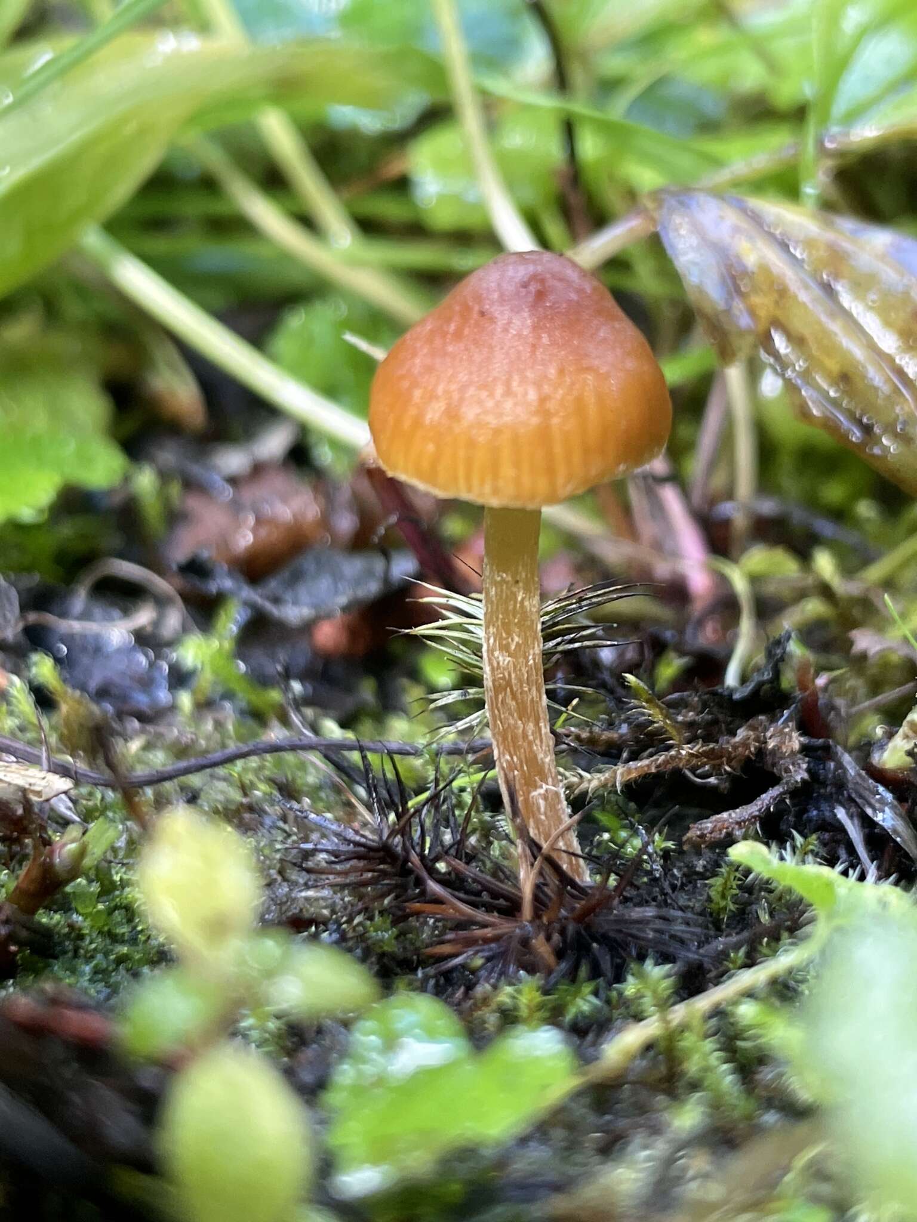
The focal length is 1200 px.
How far is the mushroom stem at (x=521, y=681) from me, looking through this camera?

3 inches

How far is the mushroom at (x=516, y=456) from me, looking through this camera?

3 inches

How far is the tiny green sprout at (x=198, y=886) from me, looking through this camera?

2 inches

Is the mushroom at (x=516, y=456)'s width bigger than 2 inches? (Y/N)

N

From end to end, how long is the mushroom stem at (x=521, y=681)?

1 inch

